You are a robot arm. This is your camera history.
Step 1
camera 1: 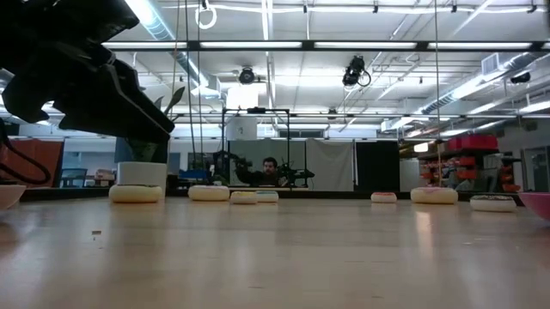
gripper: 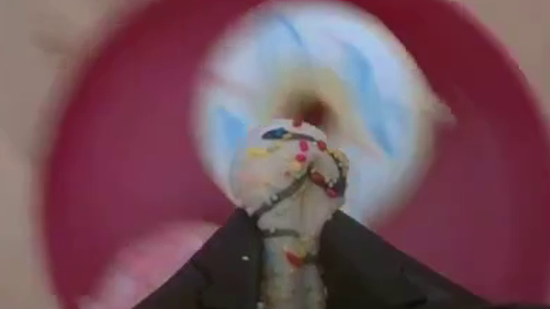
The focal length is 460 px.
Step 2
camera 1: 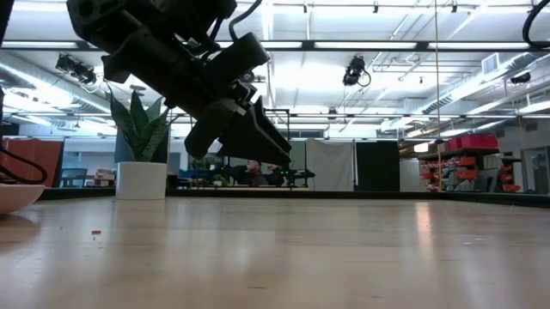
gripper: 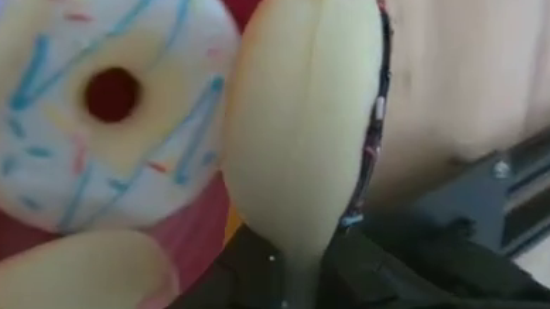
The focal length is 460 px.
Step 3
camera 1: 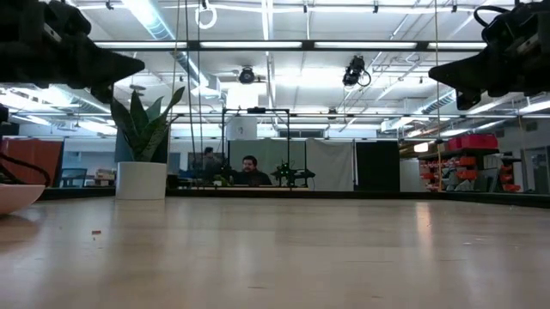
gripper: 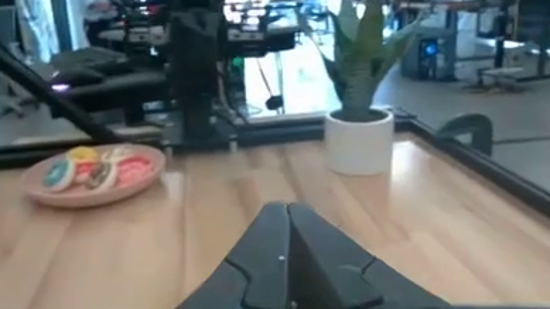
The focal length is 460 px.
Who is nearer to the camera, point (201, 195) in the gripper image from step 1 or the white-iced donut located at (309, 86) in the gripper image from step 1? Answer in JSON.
{"estimate": "white-iced donut located at (309, 86) in the gripper image from step 1"}

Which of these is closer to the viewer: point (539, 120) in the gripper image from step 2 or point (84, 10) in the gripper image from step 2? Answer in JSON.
{"estimate": "point (84, 10) in the gripper image from step 2"}

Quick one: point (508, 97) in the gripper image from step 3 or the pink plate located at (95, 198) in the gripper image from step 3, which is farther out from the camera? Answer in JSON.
{"estimate": "point (508, 97) in the gripper image from step 3"}

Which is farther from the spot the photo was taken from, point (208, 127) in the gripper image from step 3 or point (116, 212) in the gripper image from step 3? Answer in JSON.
{"estimate": "point (208, 127) in the gripper image from step 3"}

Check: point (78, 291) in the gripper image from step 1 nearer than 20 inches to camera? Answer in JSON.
{"estimate": true}

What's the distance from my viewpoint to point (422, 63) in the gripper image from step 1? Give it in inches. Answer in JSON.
{"estimate_in": 6.9}

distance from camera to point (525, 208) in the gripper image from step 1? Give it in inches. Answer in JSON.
{"estimate_in": 6.4}

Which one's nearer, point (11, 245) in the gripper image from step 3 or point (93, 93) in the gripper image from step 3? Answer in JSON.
{"estimate": "point (11, 245) in the gripper image from step 3"}

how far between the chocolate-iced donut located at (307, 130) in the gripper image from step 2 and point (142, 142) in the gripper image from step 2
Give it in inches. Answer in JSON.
{"estimate_in": 2.0}

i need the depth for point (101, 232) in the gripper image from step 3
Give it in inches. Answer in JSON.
{"estimate_in": 20.2}

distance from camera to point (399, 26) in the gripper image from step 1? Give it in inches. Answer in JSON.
{"estimate_in": 7.0}

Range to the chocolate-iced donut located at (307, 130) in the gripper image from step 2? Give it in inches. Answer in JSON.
{"estimate_in": 3.1}

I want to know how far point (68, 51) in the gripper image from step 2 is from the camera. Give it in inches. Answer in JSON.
{"estimate_in": 3.8}

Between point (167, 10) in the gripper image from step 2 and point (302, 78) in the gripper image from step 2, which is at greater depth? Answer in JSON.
{"estimate": "point (167, 10) in the gripper image from step 2"}

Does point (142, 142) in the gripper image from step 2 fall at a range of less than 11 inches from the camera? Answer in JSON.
{"estimate": true}

